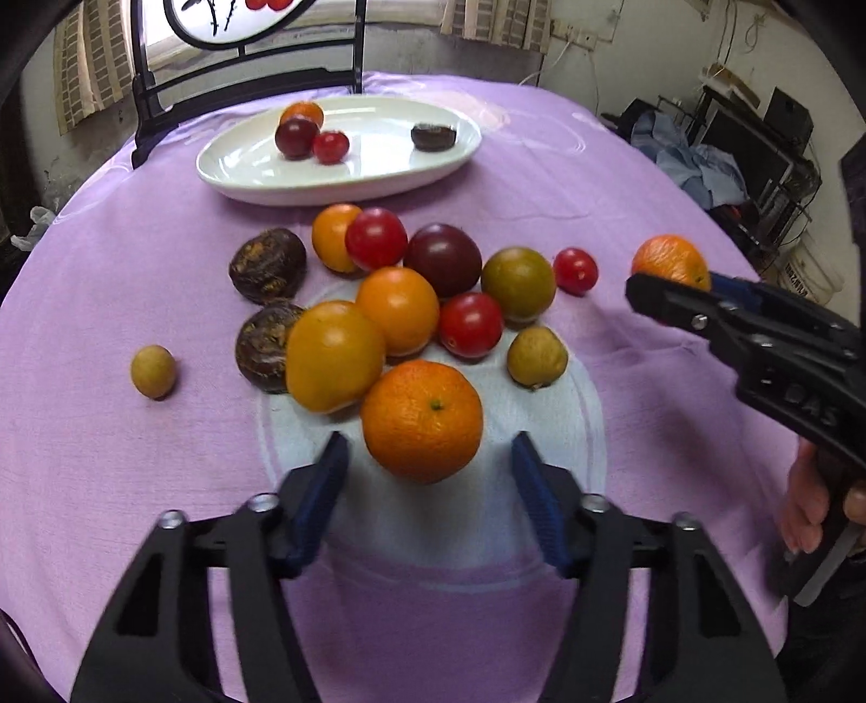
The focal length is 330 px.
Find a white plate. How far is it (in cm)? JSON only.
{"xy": [242, 162], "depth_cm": 23.6}
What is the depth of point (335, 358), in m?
0.10
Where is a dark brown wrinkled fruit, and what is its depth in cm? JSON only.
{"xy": [269, 269], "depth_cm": 15.0}
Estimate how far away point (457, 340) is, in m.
0.14
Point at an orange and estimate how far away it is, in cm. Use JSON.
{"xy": [422, 416], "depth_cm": 10.4}
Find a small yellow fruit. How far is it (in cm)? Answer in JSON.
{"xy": [155, 372], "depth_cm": 11.4}
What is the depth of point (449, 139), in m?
0.25
